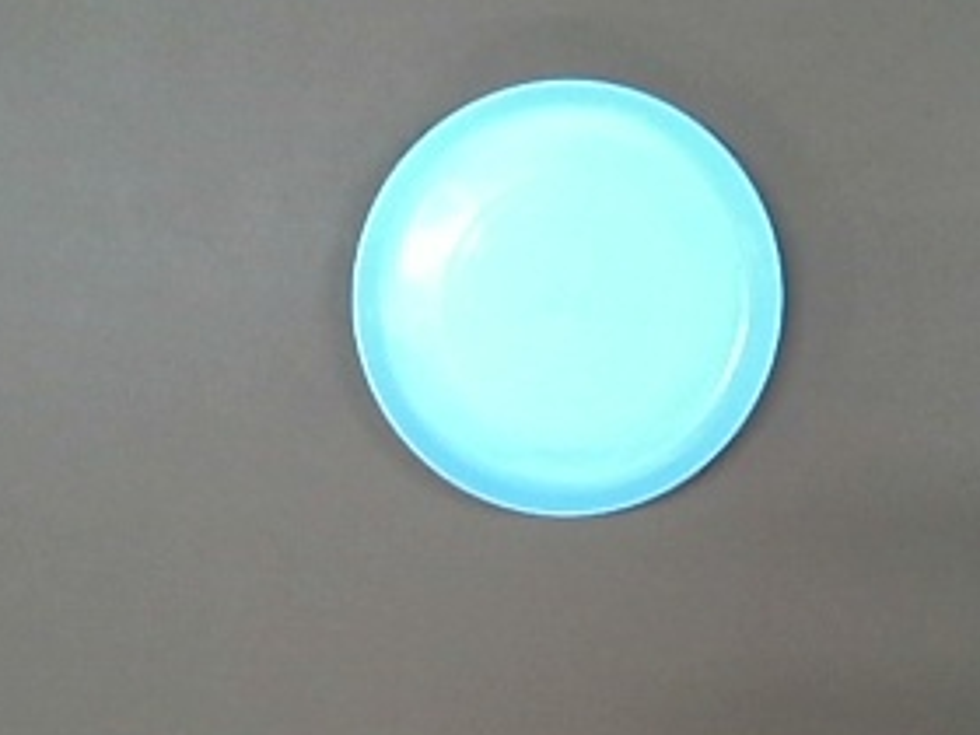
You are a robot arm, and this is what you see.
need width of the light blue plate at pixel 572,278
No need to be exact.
About 19 centimeters

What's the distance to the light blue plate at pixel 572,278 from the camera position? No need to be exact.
About 60 centimeters

